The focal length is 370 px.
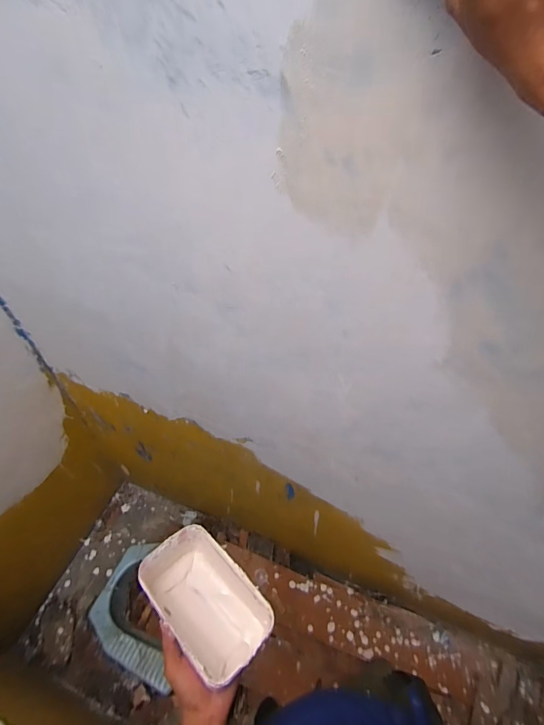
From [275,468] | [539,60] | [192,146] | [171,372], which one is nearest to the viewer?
[539,60]

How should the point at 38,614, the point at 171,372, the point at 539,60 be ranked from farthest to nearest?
1. the point at 38,614
2. the point at 171,372
3. the point at 539,60

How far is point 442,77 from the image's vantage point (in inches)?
11.82

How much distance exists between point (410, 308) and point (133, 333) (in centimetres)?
55.1

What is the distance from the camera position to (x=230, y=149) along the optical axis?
40.5 cm

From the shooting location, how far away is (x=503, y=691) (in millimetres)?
1192

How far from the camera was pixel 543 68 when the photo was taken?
20.0 cm

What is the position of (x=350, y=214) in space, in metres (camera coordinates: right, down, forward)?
(0.087, -0.163, 0.406)

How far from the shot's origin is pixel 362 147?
13.86 inches

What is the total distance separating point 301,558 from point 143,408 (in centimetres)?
86.7

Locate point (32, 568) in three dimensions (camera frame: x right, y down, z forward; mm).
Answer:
(-779, 668, 1195)

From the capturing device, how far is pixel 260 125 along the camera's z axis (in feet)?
1.23

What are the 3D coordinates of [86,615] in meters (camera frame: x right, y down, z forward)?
(-0.627, 0.859, 1.247)

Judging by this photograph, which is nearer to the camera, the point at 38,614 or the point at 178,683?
the point at 178,683

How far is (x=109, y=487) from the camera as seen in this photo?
1.48 metres

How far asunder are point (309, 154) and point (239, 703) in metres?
1.49

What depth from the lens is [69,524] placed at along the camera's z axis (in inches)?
52.07

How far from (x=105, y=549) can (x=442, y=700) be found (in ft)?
4.13

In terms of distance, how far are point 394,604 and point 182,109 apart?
157.7cm

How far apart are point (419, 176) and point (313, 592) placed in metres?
1.40

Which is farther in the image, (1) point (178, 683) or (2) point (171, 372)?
(2) point (171, 372)

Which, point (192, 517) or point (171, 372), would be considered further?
point (192, 517)

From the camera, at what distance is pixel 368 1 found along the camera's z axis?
283 millimetres
